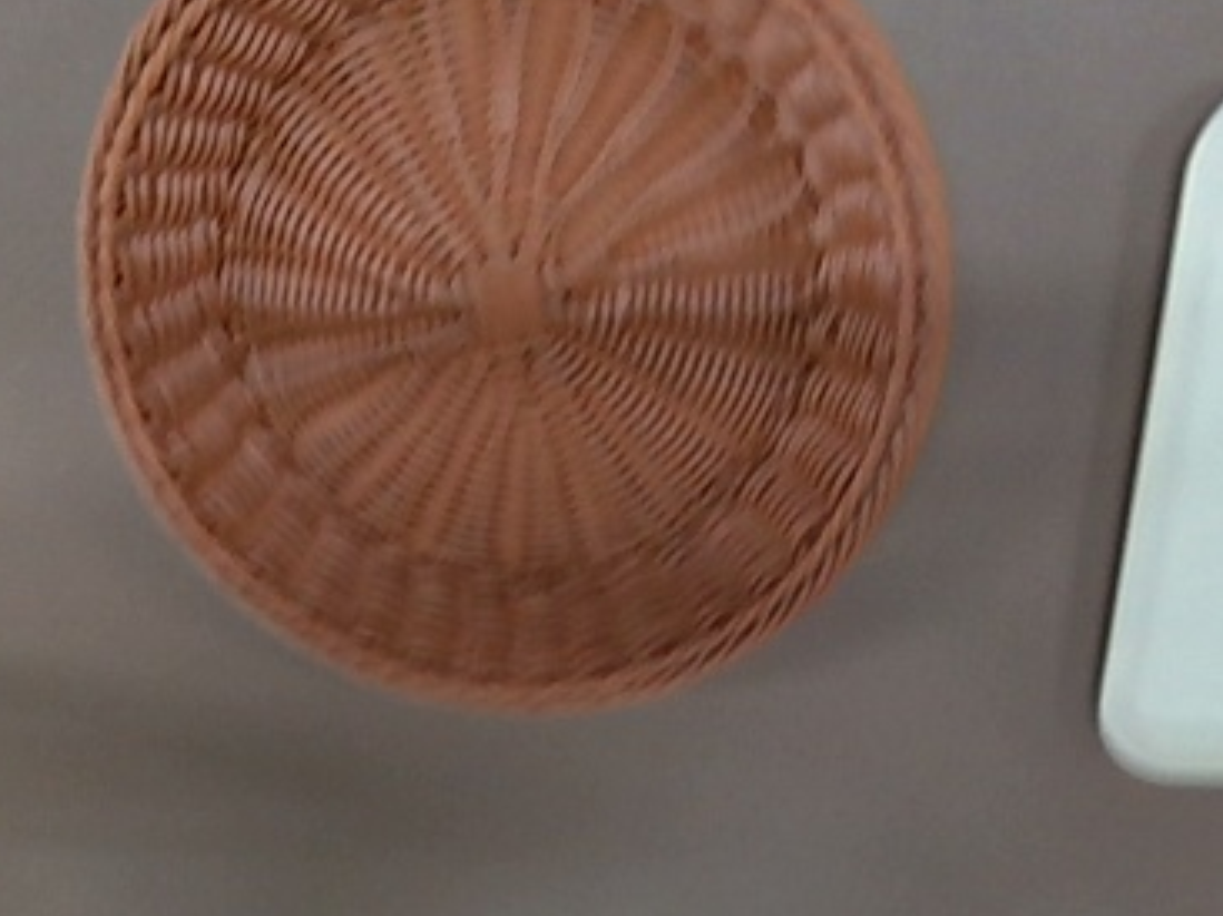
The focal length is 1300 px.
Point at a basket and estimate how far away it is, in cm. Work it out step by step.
Pixel: (516, 242)
Edge pixels: (85, 267), (947, 267)
Span in the image = 947 − 85 = 862 px
True span ≈ 28.5 cm
Depth = focal length × true span / span in the image = 1300 × 28.5 / 862 = 43.0 cm
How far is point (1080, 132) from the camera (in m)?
0.441
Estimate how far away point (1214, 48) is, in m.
0.427
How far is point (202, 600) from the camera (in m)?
0.551
